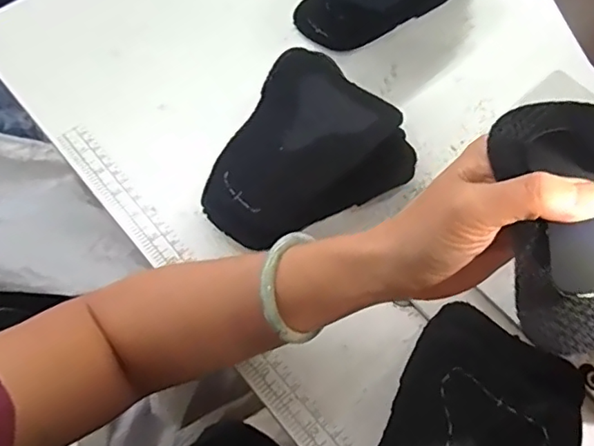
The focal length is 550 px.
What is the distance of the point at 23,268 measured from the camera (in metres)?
0.655

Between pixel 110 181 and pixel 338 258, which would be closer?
pixel 338 258

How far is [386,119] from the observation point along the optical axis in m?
0.390

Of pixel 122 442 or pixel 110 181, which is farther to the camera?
pixel 122 442

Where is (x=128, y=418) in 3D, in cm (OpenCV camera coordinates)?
(-14.5, 17.8, 56.9)

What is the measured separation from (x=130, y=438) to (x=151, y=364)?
24.3cm

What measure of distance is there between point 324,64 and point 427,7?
5.89 inches

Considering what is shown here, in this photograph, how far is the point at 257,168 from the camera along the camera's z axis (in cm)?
40.5

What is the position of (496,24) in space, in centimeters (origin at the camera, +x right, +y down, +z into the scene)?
(19.0, -19.0, 48.0)

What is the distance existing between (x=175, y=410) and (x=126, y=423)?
0.042 meters

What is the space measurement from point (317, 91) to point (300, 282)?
165mm

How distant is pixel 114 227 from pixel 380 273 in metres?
0.441

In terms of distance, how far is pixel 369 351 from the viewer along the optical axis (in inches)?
15.16

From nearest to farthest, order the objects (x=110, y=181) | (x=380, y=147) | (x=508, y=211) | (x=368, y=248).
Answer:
(x=508, y=211) < (x=368, y=248) < (x=380, y=147) < (x=110, y=181)

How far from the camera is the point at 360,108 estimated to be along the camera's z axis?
0.392 meters

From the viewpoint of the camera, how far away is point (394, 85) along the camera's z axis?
0.463 metres

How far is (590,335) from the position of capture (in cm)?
19.7

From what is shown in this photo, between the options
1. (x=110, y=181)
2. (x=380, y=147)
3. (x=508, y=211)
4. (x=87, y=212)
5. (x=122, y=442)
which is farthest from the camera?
(x=87, y=212)

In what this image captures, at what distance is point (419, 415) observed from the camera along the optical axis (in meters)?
0.334

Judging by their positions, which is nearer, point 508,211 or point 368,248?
point 508,211

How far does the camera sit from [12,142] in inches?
26.21

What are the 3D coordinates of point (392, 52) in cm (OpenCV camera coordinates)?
(8.8, -15.4, 47.7)
